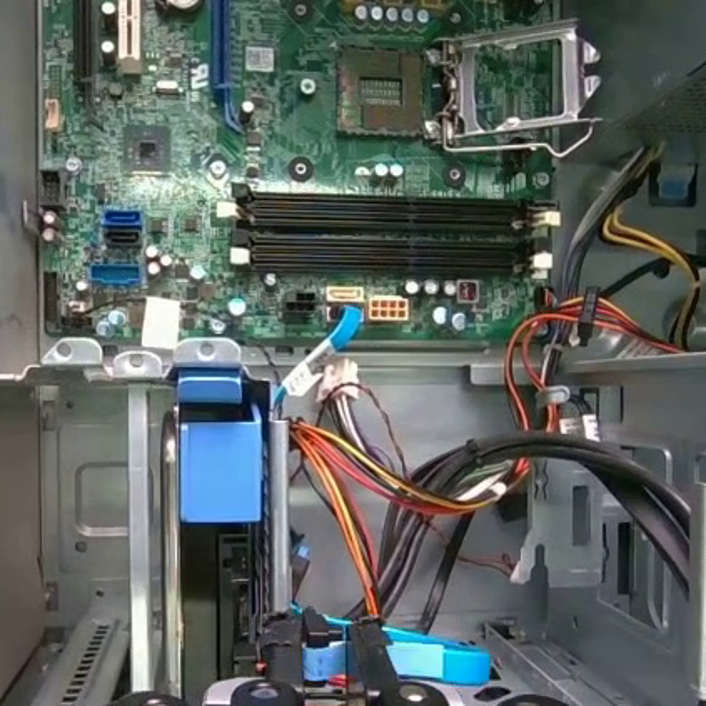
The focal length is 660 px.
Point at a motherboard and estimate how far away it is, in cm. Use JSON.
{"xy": [247, 171], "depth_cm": 31.3}
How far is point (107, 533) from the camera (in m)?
0.326
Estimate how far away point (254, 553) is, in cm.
18.2
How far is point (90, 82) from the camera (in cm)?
30.2
